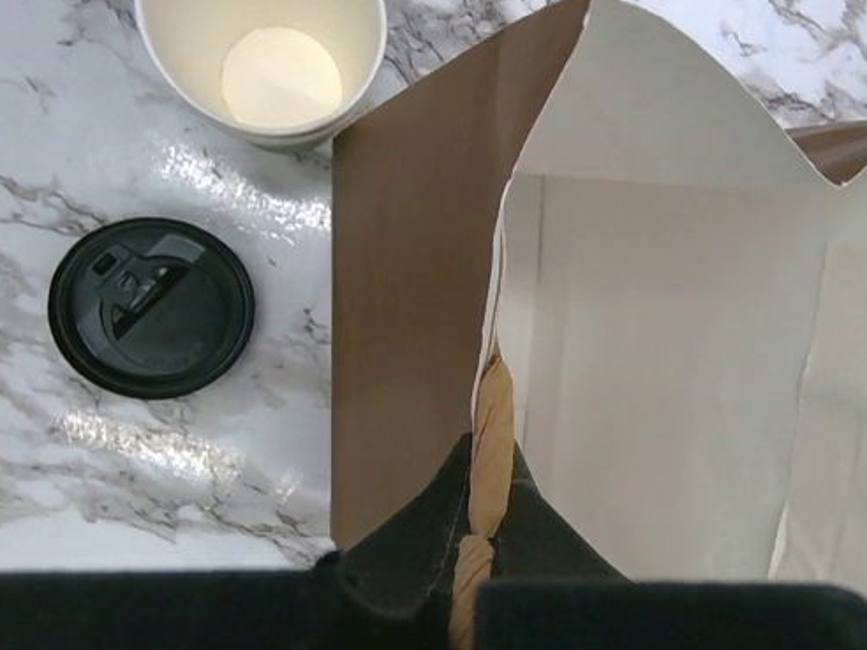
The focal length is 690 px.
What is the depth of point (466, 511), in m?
0.100
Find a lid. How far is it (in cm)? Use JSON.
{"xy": [152, 305], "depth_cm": 35.3}
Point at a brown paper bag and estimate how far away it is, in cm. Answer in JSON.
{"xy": [739, 310], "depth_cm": 27.6}
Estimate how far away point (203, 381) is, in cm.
36.2
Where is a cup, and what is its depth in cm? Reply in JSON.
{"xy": [261, 27], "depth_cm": 35.1}
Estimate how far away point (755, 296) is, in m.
0.273
